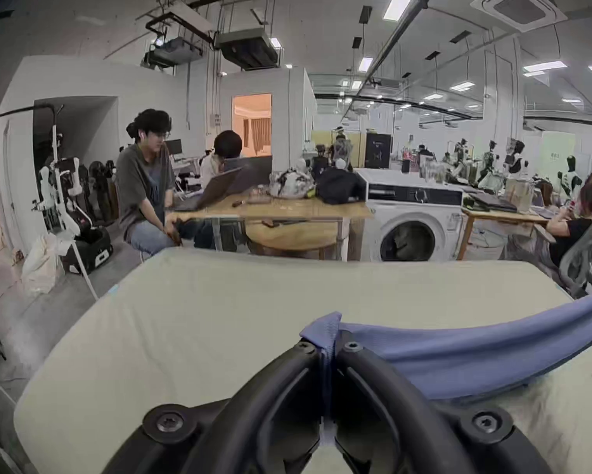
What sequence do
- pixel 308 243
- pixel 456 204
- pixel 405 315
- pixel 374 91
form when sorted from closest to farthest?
pixel 405 315 < pixel 456 204 < pixel 308 243 < pixel 374 91

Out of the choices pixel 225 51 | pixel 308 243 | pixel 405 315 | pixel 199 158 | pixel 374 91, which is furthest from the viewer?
pixel 374 91

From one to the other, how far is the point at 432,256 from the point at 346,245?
21.19 inches

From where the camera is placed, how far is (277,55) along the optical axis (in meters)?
4.451

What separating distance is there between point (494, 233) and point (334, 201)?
299.5cm

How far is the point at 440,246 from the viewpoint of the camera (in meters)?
1.126

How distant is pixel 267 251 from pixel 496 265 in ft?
4.238

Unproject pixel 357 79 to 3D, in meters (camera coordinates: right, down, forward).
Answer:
(1.997, -5.578, 6.293)

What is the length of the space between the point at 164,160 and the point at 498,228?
4.229 metres

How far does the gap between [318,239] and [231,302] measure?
84.3 cm

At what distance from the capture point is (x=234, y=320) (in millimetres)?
594

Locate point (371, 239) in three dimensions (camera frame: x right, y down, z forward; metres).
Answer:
(0.407, 0.013, 1.155)

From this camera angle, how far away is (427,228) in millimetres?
1093

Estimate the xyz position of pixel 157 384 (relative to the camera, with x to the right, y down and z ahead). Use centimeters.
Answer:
(-32.9, 33.2, 37.3)

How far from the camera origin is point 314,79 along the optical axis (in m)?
6.461

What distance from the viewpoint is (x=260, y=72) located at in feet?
15.554

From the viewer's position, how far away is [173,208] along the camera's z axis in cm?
104.3

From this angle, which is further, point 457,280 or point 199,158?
point 199,158

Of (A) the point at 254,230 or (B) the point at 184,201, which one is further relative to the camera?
(A) the point at 254,230

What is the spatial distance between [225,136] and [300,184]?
2.550 feet

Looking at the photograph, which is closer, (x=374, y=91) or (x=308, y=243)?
(x=308, y=243)

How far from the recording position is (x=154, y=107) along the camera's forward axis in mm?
3851

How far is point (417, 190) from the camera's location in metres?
1.004
